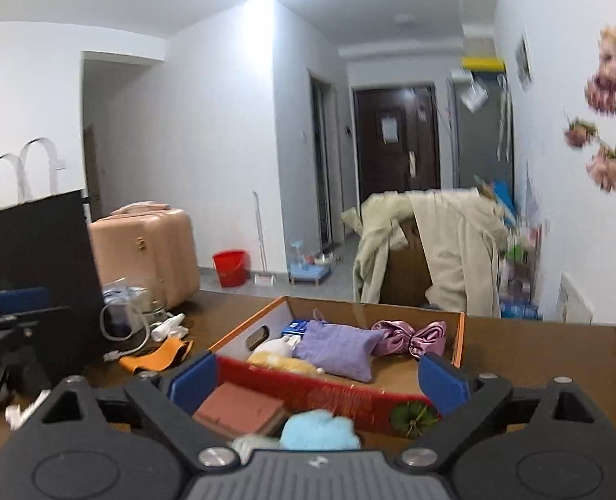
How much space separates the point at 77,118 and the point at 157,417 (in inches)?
129.48

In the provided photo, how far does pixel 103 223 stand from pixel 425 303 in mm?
1042

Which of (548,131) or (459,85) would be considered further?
(459,85)

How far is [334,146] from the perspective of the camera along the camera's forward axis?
4.225m

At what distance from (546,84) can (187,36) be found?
329.4 centimetres

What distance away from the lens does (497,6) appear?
2.130 meters

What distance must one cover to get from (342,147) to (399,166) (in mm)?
880

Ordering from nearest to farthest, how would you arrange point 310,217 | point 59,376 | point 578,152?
1. point 59,376
2. point 578,152
3. point 310,217

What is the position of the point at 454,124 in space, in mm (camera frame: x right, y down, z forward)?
(1260, -1117, 2670)

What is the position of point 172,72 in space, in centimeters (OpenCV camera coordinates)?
(-145.2, -191.6, 314.3)

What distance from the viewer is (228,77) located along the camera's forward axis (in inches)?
114.26

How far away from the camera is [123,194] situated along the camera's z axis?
3847 millimetres

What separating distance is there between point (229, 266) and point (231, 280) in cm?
13.1

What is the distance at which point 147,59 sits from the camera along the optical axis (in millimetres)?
3046

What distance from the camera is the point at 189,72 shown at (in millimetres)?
3056

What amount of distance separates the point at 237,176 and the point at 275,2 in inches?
69.76

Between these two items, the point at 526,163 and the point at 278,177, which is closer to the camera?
the point at 526,163

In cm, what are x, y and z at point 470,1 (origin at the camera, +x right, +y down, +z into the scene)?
(141.5, -228.5, 223.8)

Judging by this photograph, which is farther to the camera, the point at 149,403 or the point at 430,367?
the point at 430,367

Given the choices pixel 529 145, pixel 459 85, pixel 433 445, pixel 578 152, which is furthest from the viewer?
pixel 459 85

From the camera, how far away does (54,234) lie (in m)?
0.512

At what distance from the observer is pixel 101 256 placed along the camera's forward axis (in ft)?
2.464

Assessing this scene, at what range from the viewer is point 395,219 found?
46.72 inches
